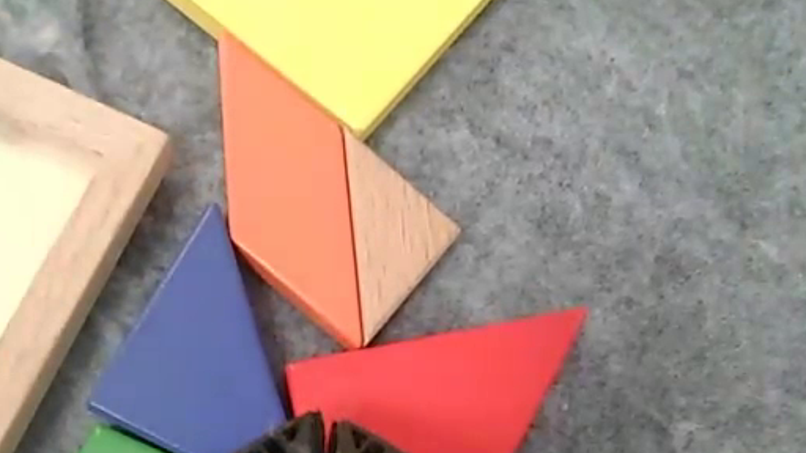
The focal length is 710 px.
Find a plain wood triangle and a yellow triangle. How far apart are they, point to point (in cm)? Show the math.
Plain wood triangle: pixel (394, 236), depth ≈ 15.6 cm
Yellow triangle: pixel (331, 8), depth ≈ 16.3 cm
Difference in the image plane ≈ 5.5 cm
Depth difference = 16.3 - 15.6 = 0.7 cm
Total distance = √(difference in the image plane² + depth difference²) = √(5.5² + 0.7²) = 5.5 cm
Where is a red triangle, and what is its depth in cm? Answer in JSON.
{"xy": [457, 394], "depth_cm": 15.0}
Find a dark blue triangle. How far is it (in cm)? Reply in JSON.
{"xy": [197, 354], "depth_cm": 14.1}
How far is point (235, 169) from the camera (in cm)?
15.2
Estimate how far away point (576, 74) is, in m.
0.181
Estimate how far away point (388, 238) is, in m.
0.155
